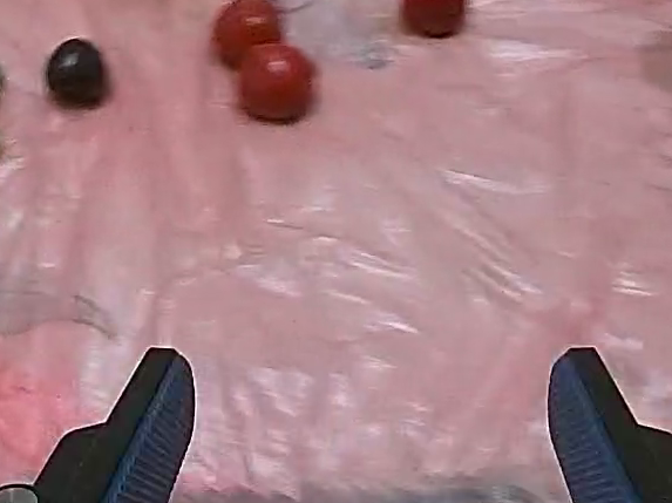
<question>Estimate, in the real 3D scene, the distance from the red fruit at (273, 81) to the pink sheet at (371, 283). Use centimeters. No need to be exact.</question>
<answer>They're about 10cm apart.</answer>
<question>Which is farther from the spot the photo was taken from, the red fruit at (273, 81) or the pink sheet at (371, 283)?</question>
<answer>I think the red fruit.</answer>
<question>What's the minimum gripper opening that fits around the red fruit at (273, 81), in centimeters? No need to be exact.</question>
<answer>Approximately 3cm.</answer>
